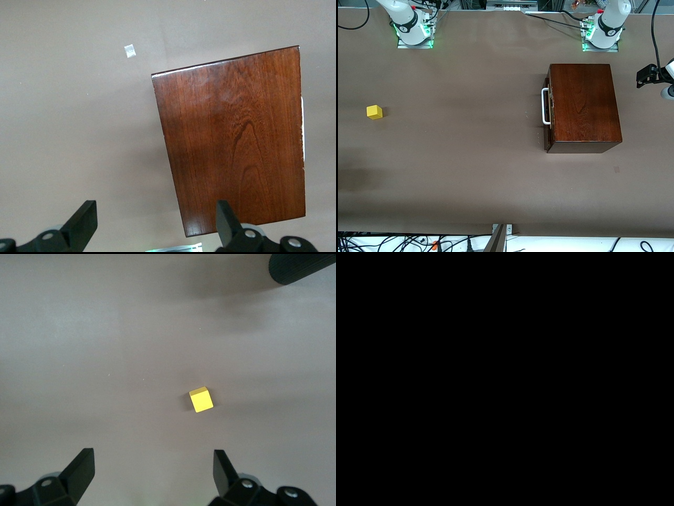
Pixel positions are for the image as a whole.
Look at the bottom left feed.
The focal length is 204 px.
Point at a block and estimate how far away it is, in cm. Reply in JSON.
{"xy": [200, 399], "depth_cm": 54.2}
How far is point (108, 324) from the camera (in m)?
0.549
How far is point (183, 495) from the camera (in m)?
0.647
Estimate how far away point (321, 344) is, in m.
0.552
